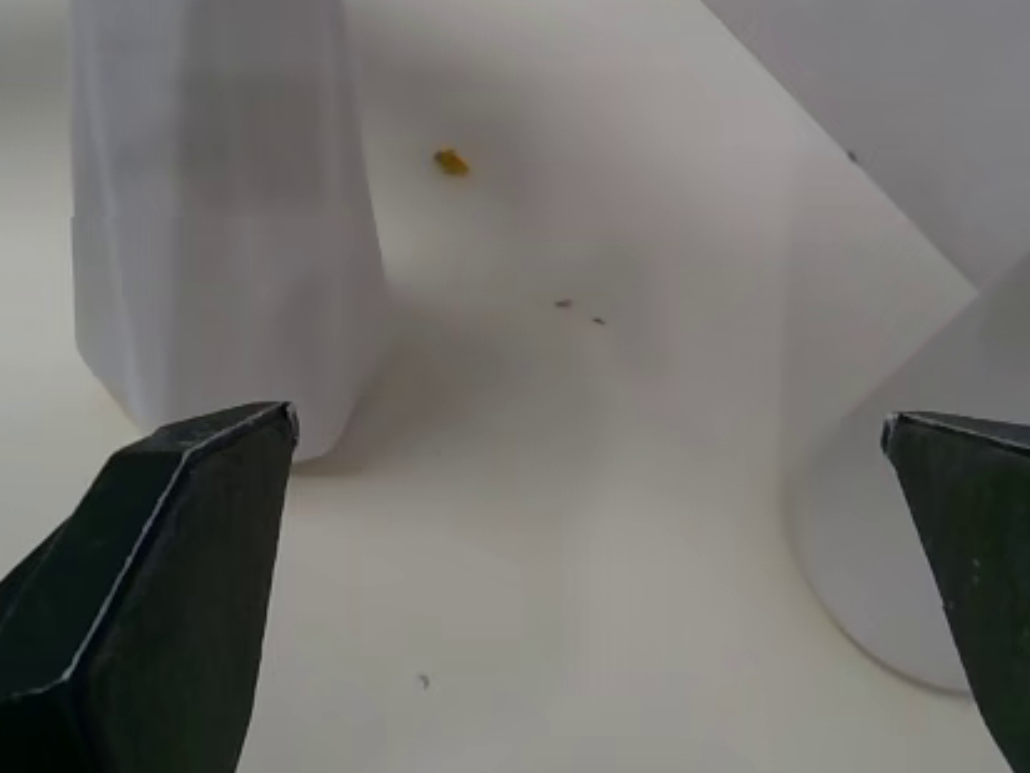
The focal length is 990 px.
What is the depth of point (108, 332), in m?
0.235
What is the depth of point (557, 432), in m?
0.289
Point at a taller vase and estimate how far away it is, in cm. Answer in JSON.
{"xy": [230, 288], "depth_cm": 20.8}
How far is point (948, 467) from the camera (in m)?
0.094
